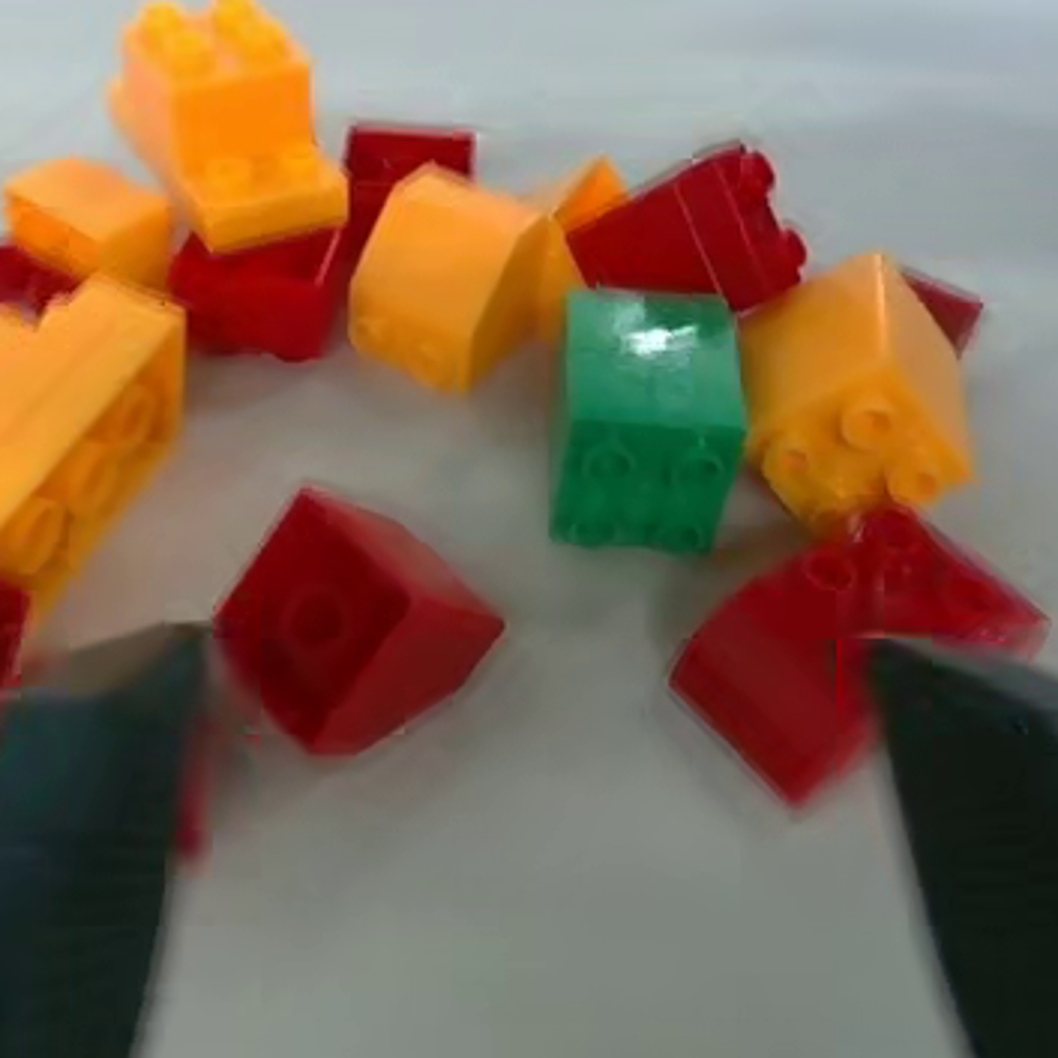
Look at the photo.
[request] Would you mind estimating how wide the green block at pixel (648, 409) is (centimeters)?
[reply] It's about 3.0 centimeters across.
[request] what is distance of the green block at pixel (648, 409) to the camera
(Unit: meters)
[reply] The depth is 0.193 meters.
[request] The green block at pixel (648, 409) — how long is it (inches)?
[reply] It's 1.8 inches long.
